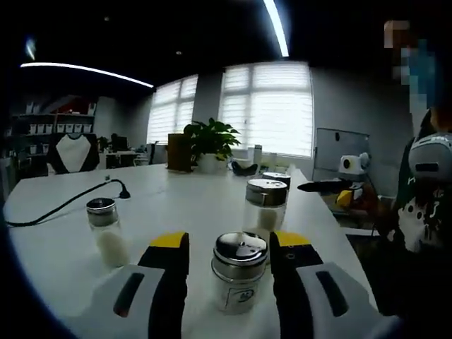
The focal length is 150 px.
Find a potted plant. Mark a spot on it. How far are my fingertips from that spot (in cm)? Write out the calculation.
Where the fingertips would meet: pixel (227, 225), depth ≈ 12.4 cm
Potted plant: pixel (212, 139), depth ≈ 93.8 cm
Forward = object depth - fingertip depth = 93.8 - 12.4 = 81.4 cm
Right of the fingertips ≈ -11.1 cm
Down from the fingertips ≈ -23.3 cm
Total distance = sqrt(forward^2 + right^2 + down^2) = sqrt(81.4^2 + (-11.1)^2 + (-23.3)^2) = 85.4 cm
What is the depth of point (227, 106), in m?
2.783
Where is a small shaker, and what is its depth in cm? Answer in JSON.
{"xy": [241, 252], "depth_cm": 9.7}
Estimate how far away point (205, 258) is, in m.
0.196
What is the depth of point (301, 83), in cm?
210.8
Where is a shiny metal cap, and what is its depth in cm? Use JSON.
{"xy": [264, 192], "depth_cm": 17.4}
